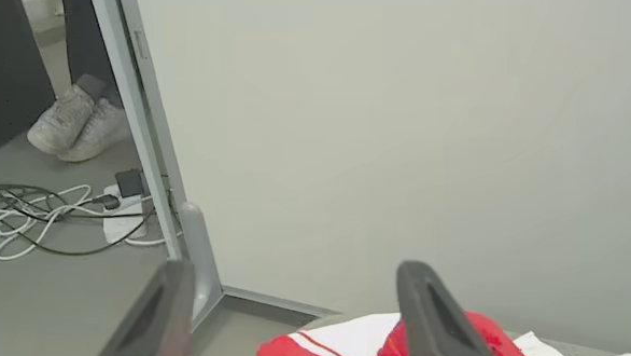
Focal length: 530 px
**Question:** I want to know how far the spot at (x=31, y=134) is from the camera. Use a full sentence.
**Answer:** Seen from the camera, the spot at (x=31, y=134) lies at a depth of 57.0 inches.

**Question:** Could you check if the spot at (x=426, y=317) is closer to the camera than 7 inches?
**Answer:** yep

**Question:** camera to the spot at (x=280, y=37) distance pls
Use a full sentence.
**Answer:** The estimated depth of the spot at (x=280, y=37) from the camera is 25.8 inches.

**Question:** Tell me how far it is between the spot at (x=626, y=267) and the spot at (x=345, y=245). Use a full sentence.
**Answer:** The distance of the spot at (x=626, y=267) from the spot at (x=345, y=245) is about 14.3 inches.

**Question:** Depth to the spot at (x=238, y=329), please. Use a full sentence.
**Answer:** The spot at (x=238, y=329) lies at roughly 35.4 inches from the camera.

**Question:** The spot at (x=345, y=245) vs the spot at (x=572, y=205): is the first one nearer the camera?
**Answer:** nope

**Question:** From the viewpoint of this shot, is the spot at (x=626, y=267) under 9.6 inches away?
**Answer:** nope

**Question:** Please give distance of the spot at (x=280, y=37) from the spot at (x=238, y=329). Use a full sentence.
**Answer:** The distance separating the spot at (x=280, y=37) and the spot at (x=238, y=329) is roughly 20.0 inches.

